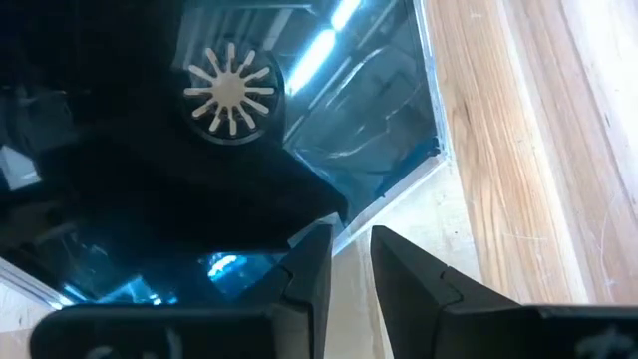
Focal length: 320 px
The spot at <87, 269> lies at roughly 11.6 centimeters from the camera.
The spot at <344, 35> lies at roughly 14.7 centimeters from the camera.
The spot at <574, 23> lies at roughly 16.6 centimeters from the camera.
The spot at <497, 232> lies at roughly 13.4 centimeters from the camera.
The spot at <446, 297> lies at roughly 6.1 centimeters from the camera.
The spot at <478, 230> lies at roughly 13.3 centimeters from the camera.
